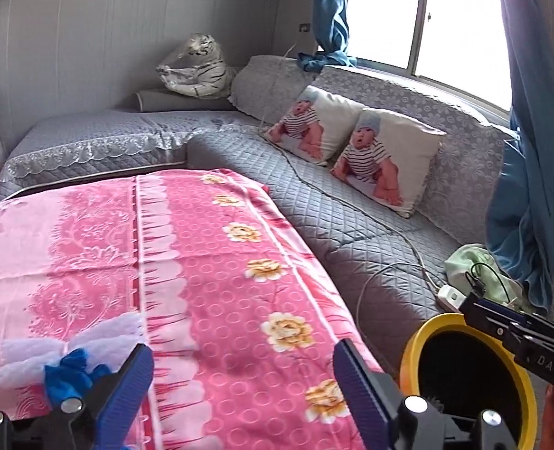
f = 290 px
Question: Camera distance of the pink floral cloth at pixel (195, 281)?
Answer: 30.5cm

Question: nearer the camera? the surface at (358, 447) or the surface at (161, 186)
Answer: the surface at (358, 447)

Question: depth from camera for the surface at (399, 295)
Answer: 57.4cm

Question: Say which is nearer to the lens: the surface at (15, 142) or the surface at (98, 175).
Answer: the surface at (98, 175)

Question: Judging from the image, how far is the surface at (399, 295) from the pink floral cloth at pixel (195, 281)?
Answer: 45.1cm

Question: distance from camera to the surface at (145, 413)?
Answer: 17.5cm

